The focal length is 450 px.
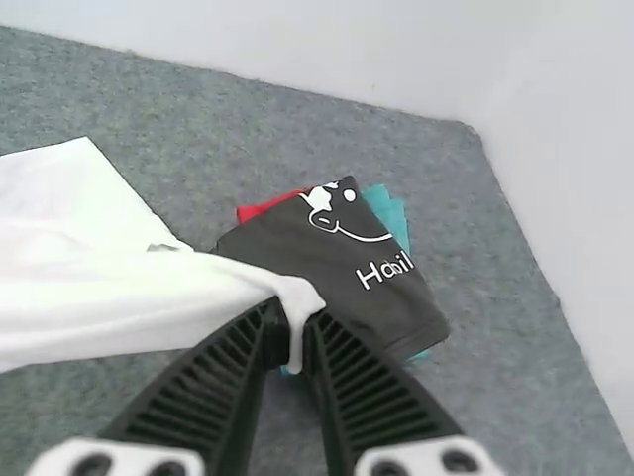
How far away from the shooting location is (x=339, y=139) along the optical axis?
1.855 ft

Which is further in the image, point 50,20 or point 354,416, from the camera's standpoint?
point 50,20

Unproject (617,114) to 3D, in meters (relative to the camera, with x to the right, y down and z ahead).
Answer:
(0.325, -0.138, 0.499)

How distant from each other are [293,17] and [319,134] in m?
0.134

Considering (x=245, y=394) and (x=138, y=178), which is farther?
(x=138, y=178)

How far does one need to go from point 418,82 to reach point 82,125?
423mm

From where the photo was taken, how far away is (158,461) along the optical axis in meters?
0.070

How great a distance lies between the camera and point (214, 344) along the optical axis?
10.7 centimetres

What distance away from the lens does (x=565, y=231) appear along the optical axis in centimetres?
55.4

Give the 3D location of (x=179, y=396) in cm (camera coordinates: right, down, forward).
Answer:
(-2.9, 3.2, 9.0)

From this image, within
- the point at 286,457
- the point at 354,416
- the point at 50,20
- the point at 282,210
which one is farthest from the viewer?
the point at 50,20

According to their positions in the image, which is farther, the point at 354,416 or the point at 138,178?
the point at 138,178

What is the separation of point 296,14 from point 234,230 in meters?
0.284

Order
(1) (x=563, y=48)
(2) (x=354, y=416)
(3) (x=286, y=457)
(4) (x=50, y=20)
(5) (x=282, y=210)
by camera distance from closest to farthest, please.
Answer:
(2) (x=354, y=416) < (3) (x=286, y=457) < (5) (x=282, y=210) < (4) (x=50, y=20) < (1) (x=563, y=48)

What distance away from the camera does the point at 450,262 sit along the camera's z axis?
0.518 m

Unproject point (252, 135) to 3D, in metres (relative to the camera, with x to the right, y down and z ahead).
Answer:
(-0.085, -0.118, 0.512)

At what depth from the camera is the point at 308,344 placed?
121mm

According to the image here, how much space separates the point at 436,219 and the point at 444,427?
48.5cm

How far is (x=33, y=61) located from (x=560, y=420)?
0.645 m

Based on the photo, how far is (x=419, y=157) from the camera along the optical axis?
60.9 cm

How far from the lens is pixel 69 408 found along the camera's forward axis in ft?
0.996

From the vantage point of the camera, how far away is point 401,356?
0.365m

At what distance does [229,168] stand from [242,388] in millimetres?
400
